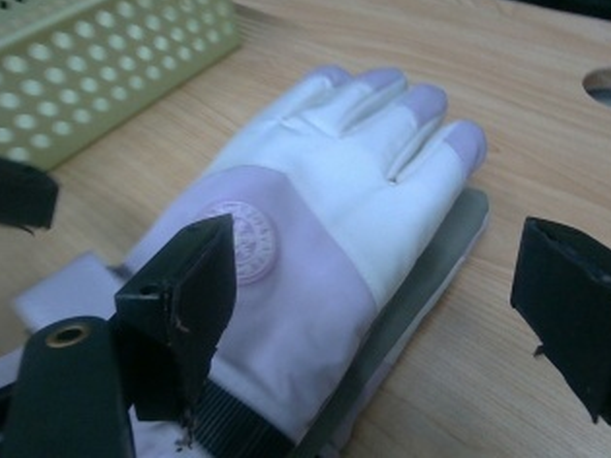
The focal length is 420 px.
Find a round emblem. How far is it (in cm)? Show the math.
Location: (255, 237)
Edge pixels: (229, 203), (265, 274)
Apparent span = √((265 - 229)² + (274 - 203)²) = 80 px
Real span ≈ 2.8 cm
Distance from the camera = focal length · real span / apparent span = 420 · 2.8 / 80 = 14.7 cm
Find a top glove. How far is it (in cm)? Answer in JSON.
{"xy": [338, 177], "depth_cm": 15.7}
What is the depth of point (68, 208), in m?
0.257
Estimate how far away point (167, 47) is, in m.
0.304
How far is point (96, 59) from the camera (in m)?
0.268
